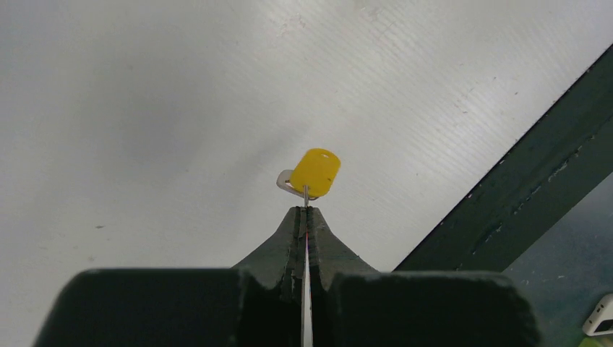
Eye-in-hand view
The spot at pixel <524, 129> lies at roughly 29 centimetres from the camera.
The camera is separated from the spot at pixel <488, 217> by 34 centimetres.
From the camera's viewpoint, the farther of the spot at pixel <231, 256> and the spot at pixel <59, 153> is the spot at pixel <231, 256>.
